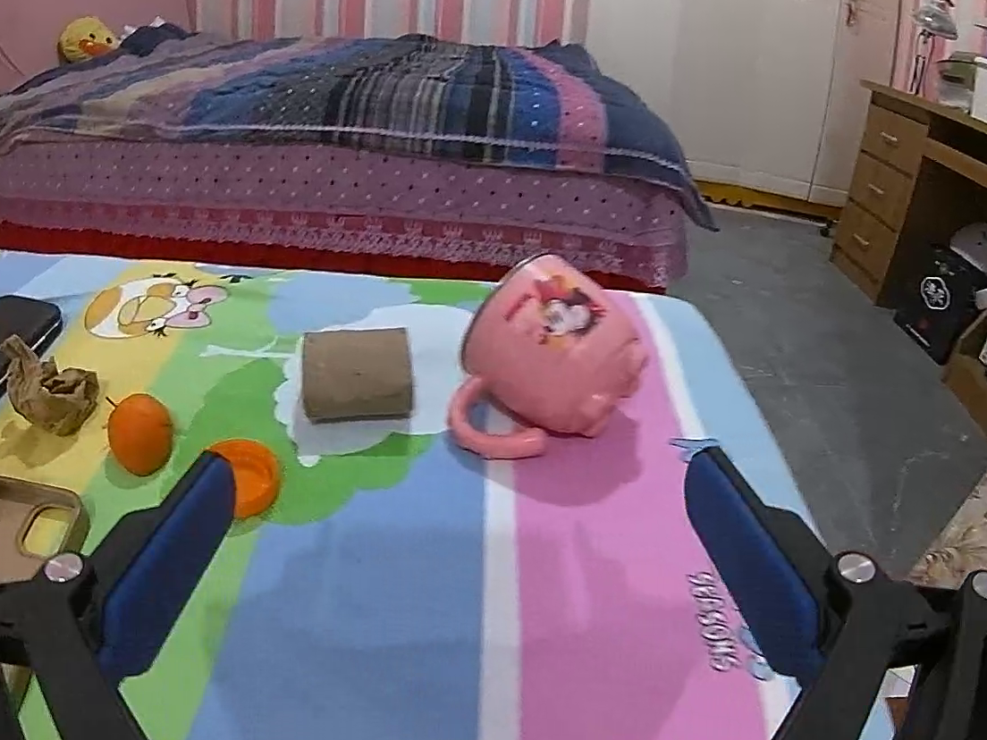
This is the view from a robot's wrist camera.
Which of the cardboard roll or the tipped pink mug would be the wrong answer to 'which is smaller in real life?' The tipped pink mug.
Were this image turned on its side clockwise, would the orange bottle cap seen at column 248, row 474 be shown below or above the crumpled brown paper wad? Below.
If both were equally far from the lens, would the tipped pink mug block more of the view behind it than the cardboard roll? Yes.
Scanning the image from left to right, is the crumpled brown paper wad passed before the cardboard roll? Yes.
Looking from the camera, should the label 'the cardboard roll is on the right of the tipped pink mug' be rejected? Yes.
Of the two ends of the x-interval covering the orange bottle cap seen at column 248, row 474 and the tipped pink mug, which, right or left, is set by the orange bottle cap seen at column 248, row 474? Left.
